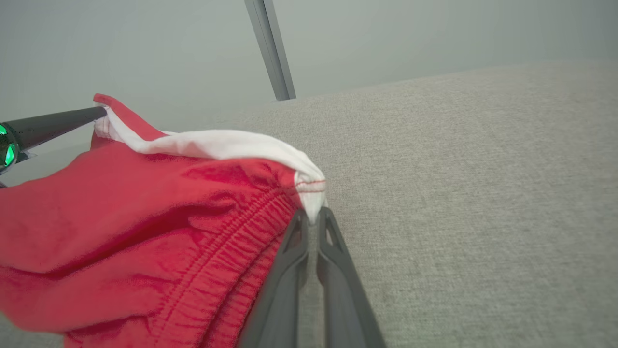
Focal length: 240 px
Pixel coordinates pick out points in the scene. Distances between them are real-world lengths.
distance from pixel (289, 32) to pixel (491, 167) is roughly 52 centimetres
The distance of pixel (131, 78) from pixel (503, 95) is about 81 centimetres.
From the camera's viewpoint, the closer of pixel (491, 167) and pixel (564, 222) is pixel (564, 222).
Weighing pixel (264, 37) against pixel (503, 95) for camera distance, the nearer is pixel (503, 95).
